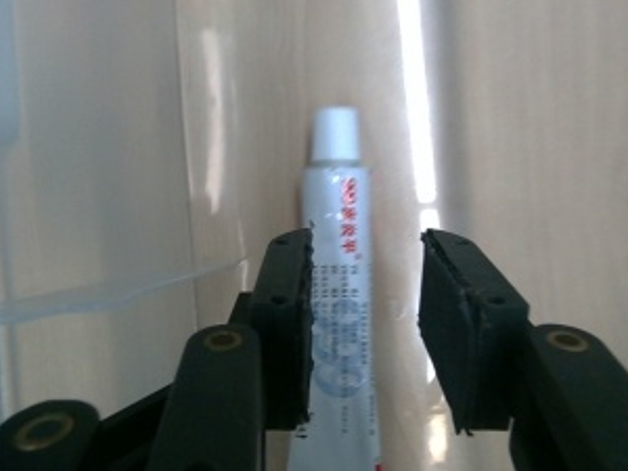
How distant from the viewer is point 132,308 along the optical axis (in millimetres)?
157

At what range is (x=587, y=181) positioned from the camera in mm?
152

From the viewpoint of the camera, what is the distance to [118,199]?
15.6 centimetres

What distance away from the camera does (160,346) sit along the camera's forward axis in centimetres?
15.7

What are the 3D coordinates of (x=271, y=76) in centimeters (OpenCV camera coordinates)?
(-1.4, -5.4, 15.4)

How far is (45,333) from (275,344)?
119 mm

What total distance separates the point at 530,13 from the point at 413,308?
108 millimetres

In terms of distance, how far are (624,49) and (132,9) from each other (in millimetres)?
168

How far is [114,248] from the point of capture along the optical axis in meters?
0.157

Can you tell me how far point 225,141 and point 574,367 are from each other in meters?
0.125

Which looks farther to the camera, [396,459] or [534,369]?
[396,459]

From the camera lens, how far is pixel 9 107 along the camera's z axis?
0.513 feet

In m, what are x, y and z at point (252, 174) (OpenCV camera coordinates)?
(-0.021, -0.021, 0.155)

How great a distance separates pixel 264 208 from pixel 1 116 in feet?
0.309

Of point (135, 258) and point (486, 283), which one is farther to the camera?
point (135, 258)

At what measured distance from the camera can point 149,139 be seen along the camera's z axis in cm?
15.5

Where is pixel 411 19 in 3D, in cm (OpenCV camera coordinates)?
(3.3, -7.3, 15.3)

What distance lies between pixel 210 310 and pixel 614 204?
144 mm

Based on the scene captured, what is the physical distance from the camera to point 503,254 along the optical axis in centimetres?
15.4

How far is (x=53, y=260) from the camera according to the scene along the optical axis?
0.157 meters

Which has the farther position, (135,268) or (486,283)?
(135,268)
